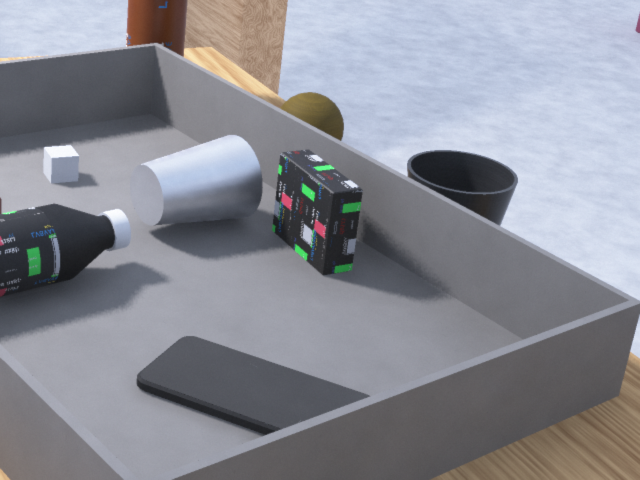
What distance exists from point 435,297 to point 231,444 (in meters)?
0.264

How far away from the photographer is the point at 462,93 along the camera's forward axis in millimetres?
3425

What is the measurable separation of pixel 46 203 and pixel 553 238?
5.673 ft

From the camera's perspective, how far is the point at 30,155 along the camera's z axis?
1130 mm

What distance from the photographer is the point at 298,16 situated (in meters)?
3.940

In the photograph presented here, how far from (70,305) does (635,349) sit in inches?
60.07

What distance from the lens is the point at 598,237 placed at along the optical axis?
2.645 m

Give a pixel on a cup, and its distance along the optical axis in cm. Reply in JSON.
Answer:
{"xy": [199, 184], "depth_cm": 99.2}

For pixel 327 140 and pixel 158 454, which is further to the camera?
pixel 327 140

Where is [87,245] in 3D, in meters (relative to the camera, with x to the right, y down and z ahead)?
(-0.169, 0.004, 0.904)

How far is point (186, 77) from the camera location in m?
1.198

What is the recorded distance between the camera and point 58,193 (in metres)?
1.063

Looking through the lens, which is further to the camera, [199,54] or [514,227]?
[514,227]

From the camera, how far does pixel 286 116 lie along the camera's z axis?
3.576 feet

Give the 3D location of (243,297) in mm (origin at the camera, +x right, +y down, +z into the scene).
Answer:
(-57, 43, 933)

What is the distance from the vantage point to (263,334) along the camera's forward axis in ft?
2.910

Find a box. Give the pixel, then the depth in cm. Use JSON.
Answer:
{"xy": [316, 211], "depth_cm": 97.4}

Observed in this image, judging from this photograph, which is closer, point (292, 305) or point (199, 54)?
point (292, 305)

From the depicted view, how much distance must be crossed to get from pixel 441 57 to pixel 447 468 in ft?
9.970
